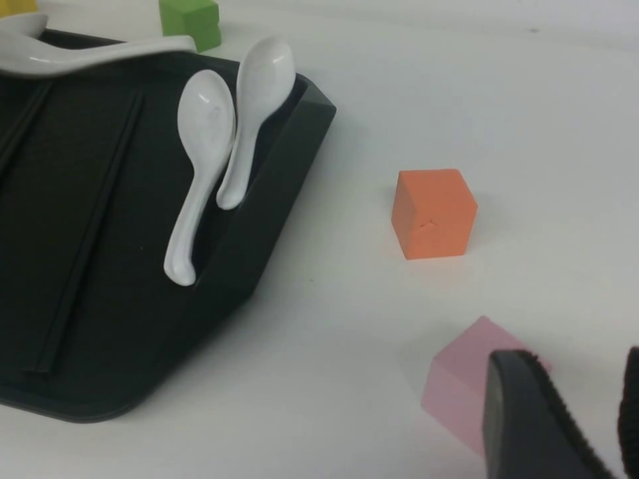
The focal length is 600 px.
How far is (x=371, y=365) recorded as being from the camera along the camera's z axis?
28.0 cm

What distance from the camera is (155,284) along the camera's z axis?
12.01 inches

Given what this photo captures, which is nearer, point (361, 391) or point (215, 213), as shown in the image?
point (361, 391)

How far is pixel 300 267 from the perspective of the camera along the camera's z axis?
1.085 feet

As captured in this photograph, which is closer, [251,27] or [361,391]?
[361,391]

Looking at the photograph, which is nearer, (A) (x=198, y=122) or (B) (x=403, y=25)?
(A) (x=198, y=122)

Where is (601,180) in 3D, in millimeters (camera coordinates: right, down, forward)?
(182, -38, 388)

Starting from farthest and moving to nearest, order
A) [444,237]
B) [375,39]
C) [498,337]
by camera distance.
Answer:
[375,39] → [444,237] → [498,337]

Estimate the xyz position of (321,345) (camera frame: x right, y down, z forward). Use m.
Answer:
(0.001, 0.051, 0.289)

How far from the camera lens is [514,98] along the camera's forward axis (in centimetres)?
47.1

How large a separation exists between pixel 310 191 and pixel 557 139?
0.602 feet

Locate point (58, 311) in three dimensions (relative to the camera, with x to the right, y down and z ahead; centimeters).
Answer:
(-12.2, 3.4, 28.7)

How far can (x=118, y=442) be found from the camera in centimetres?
25.2

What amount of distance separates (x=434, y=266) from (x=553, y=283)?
63 millimetres

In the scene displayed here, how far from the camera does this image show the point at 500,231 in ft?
1.15

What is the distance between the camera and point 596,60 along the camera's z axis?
0.52 m

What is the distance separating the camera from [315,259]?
335mm

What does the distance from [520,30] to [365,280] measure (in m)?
0.38

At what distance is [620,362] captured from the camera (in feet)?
0.92

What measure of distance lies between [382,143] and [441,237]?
123 mm

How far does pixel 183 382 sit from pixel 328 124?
0.18 meters

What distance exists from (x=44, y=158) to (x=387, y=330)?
236mm

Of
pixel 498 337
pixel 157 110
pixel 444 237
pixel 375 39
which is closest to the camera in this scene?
pixel 498 337
